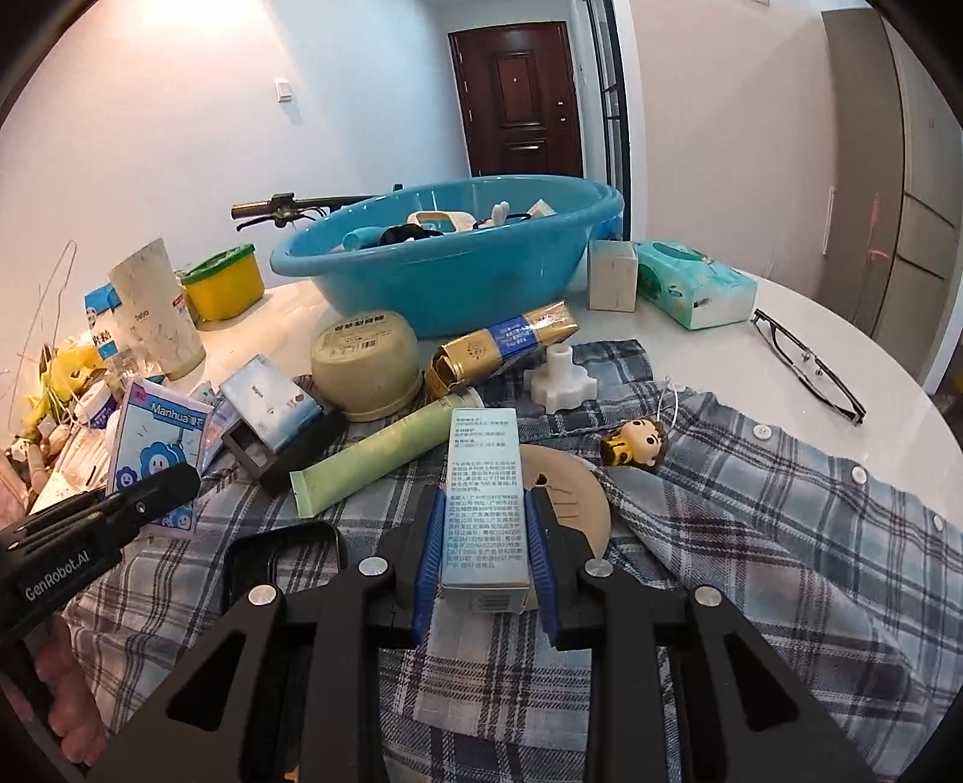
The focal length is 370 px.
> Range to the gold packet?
roughly 19.2 centimetres
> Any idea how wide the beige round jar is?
roughly 7.0 centimetres
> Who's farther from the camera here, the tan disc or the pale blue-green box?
the tan disc
